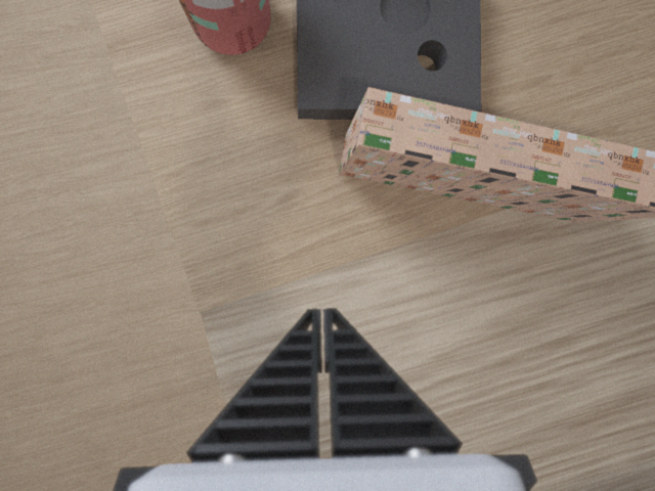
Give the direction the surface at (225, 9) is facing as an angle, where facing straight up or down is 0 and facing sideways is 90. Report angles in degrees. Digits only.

90

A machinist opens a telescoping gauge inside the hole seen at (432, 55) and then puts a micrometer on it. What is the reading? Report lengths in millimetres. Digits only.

28

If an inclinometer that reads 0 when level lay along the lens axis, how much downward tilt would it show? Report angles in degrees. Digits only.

85

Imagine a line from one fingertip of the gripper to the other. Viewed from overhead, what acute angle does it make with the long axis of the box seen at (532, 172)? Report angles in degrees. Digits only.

12

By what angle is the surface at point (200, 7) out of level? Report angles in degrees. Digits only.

90

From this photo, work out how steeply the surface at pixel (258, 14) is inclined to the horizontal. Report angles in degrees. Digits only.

90

